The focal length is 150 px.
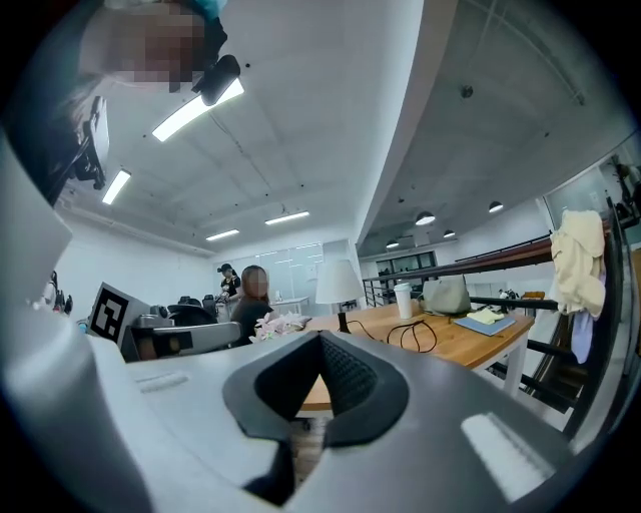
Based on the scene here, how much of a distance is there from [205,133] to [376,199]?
3154 mm

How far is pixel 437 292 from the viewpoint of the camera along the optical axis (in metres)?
0.660

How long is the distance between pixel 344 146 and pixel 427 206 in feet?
12.606

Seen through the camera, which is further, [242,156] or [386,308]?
[242,156]

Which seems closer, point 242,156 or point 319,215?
point 242,156

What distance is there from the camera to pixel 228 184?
10.567ft

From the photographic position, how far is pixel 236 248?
512.4 centimetres

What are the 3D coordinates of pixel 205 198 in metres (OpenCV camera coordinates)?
(-3.166, -1.581, 3.451)

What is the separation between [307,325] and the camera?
3.326ft

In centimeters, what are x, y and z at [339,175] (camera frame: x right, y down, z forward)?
(47.2, -203.4, 355.5)

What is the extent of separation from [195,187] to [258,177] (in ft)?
5.494

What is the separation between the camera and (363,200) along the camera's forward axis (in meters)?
2.851

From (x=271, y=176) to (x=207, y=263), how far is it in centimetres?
427.8

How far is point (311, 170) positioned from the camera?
3317 mm

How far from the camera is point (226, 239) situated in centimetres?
543.9

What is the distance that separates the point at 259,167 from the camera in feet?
9.760

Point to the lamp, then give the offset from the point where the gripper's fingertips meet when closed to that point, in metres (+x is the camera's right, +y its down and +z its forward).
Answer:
[339, 284], offset (0.079, 0.055, 0.466)

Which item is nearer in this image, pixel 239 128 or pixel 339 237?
pixel 239 128
